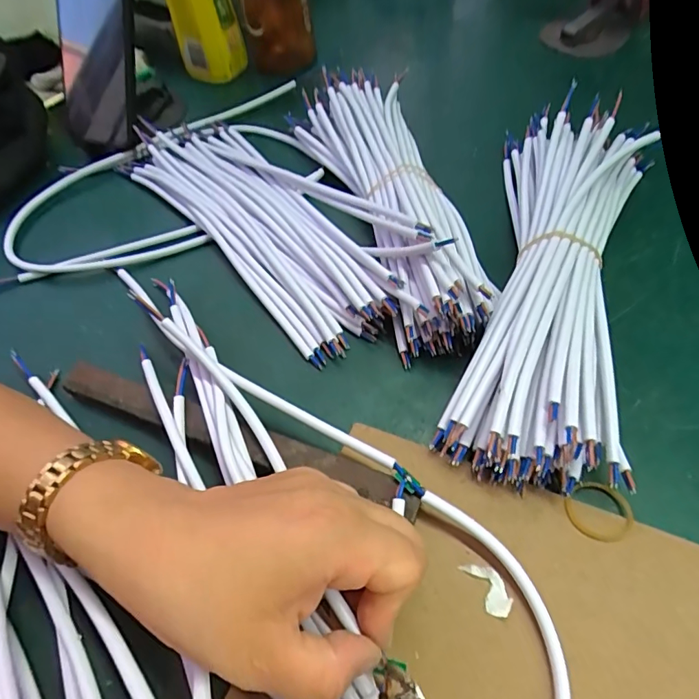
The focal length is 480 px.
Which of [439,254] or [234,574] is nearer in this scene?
[234,574]

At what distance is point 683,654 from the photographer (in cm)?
20.8

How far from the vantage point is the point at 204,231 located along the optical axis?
1.291 feet

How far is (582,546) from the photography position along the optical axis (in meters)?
0.235

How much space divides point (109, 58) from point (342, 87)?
0.239 metres

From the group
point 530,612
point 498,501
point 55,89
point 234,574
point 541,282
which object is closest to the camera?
point 234,574

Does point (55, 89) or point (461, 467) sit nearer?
point (461, 467)

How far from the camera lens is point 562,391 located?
23.9 centimetres

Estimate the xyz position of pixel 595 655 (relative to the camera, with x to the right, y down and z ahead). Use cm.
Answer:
(10.9, 13.5, 21.1)

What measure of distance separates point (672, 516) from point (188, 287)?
34.4 cm

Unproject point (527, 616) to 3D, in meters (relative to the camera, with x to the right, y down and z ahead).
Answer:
(0.082, 0.124, 0.220)

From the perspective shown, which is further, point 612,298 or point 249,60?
point 249,60

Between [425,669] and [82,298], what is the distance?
0.349 m

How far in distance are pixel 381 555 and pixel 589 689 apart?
0.390 feet

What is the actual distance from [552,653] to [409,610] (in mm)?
64

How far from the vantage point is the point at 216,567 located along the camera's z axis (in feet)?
0.547

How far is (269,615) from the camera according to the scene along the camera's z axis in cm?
16.4

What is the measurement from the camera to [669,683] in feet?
0.667

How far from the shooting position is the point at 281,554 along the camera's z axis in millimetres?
168

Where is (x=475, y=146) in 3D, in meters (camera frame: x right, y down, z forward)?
(0.292, -0.469, 1.100)

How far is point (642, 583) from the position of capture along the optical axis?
0.731ft

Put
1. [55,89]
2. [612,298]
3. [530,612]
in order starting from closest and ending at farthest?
[530,612] → [612,298] → [55,89]

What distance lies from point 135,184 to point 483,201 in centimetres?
100.6
